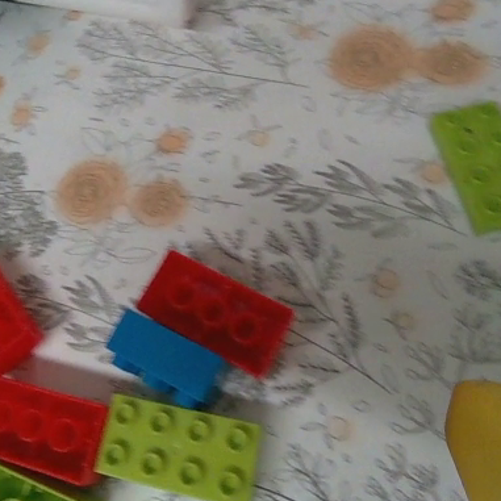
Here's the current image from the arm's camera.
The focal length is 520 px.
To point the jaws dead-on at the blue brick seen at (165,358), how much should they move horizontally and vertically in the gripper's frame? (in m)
left by 0.011, then down by 0.070

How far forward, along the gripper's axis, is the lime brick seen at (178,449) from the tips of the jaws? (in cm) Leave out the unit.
7.7

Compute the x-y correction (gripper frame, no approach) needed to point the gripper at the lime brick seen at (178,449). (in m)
left by 0.006, then down by 0.100

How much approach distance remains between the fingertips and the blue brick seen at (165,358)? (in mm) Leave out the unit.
97

